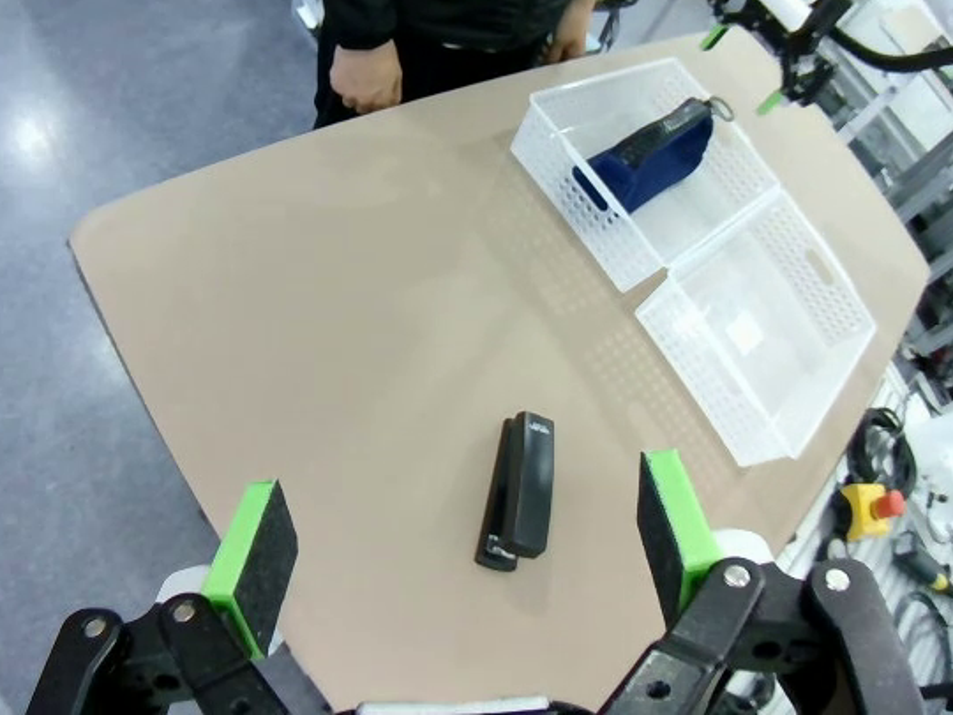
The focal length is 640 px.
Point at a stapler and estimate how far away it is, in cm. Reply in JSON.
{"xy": [521, 489], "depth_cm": 43.4}
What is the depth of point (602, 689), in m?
0.425
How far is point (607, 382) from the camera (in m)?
0.558
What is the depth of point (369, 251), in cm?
54.6
